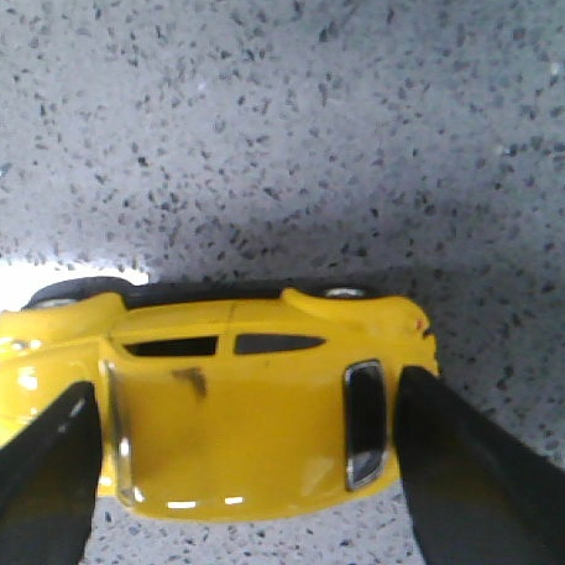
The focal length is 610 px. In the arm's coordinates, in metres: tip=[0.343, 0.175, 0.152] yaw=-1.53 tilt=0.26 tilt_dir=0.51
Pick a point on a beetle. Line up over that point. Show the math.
Beetle: at (235, 404)
Where the gripper would land: (257, 421)
Gap right in the image ≈ -0.004 m
Gap up in the image ≈ 0.003 m
Image right, in the arm's axes = (cos(yaw), sin(yaw)) = (cos(-1.53), sin(-1.53)) = (0.041, -0.999)
Image up, in the arm's axes = (-sin(yaw), cos(yaw)) = (0.999, 0.041)
Move = gap right × image right + gap up × image up = -0.004 × (0.041, -0.999) + 0.003 × (0.999, 0.041) = (0.003, 0.004) m
Target = tip + move = (0.343, 0.175) + (0.003, 0.004) = (0.346, 0.179) m
Distance to move = √(0.003² + 0.004²) = 0.005 m
Lined up to begin with (within 0.02 m)? 0.005 < 0.02, so yes
